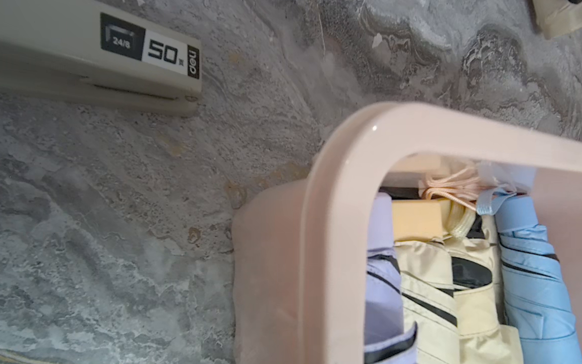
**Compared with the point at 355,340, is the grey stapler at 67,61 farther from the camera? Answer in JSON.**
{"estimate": true}

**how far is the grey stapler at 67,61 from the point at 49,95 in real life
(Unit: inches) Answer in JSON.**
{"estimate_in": 1.4}

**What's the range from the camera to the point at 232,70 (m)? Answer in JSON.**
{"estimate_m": 0.214}

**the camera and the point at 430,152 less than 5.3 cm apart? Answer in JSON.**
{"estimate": false}

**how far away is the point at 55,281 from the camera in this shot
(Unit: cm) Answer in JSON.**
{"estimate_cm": 17.1}

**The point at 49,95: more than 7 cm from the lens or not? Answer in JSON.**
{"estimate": true}

